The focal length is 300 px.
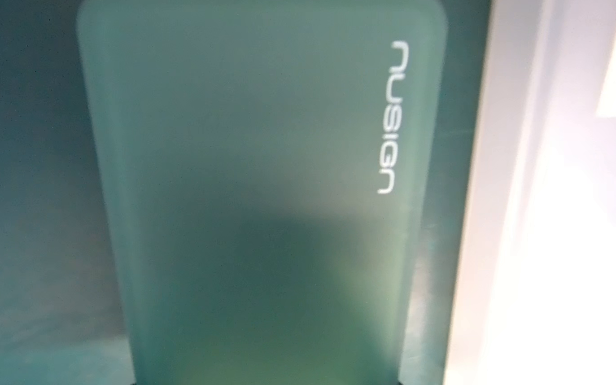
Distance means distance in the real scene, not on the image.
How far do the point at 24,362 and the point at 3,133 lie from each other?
8.2 centimetres

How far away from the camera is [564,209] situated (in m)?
0.106

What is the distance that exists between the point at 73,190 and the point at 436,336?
0.498 ft

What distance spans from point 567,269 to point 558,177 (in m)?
0.033

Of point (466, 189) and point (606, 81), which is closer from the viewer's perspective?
point (606, 81)

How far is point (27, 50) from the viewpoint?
0.269 feet

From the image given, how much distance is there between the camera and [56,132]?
3.46 inches

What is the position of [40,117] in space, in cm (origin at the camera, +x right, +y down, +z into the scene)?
(-8.4, -2.2, 8.6)

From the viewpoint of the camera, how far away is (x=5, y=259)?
0.301ft

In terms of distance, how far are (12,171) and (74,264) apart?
0.035 metres

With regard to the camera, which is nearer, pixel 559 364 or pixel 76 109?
pixel 76 109

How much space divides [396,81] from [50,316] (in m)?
0.135

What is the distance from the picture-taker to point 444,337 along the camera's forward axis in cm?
13.5

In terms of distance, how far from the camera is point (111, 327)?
10.5 cm

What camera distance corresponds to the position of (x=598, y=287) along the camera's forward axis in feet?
0.389

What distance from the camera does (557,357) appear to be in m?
0.125

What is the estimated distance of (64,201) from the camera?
93mm

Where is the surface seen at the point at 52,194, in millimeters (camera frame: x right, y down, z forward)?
(-86, 1, 91)

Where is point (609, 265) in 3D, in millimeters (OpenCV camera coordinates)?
(104, 24, 117)

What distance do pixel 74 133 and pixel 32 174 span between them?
19 mm
